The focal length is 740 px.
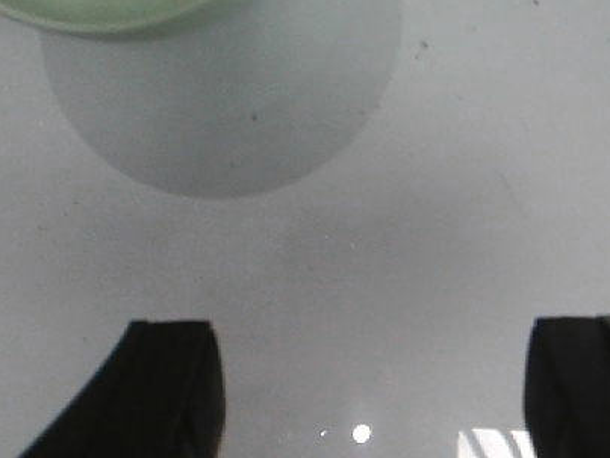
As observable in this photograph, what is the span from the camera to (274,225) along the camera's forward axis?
0.896 ft

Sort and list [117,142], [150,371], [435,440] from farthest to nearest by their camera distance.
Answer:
[117,142]
[435,440]
[150,371]

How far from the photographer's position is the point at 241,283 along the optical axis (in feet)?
0.895

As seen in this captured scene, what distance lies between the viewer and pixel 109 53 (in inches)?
11.23

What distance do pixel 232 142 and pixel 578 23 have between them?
0.447 ft

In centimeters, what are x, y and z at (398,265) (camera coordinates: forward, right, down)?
(26.7, 3.4, 1.3)

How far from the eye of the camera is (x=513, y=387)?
260mm

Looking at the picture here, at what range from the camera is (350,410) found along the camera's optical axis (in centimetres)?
26.5

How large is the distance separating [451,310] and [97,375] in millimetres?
181

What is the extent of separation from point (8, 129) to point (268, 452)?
0.152 metres

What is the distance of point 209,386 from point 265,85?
0.187 meters

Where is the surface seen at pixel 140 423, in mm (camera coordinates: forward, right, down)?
(91, -19, 23)

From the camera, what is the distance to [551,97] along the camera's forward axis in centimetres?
26.6

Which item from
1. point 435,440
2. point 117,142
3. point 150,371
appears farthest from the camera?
point 117,142

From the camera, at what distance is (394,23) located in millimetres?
274

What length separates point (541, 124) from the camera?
26.5 centimetres

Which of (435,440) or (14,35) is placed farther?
(14,35)

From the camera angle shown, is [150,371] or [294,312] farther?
[294,312]

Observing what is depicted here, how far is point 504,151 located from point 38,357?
18.3cm

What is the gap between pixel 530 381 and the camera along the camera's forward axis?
0.359 feet

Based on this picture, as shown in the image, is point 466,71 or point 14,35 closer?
point 466,71

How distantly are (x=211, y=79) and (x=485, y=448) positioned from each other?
0.540 ft

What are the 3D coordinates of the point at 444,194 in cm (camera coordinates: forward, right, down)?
(26.7, 5.0, -1.3)
